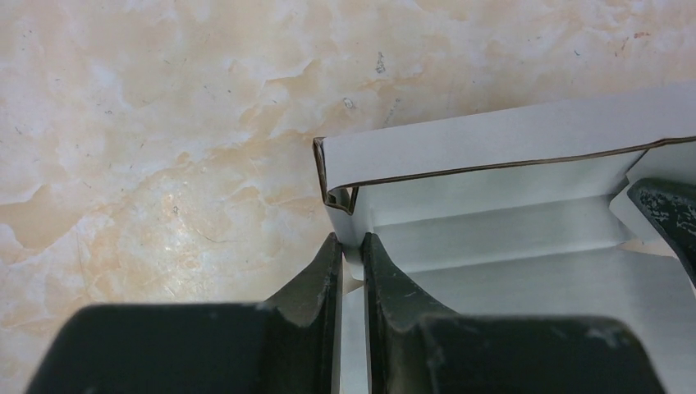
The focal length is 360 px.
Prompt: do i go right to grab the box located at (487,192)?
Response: Yes.

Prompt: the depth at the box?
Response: 155 mm.

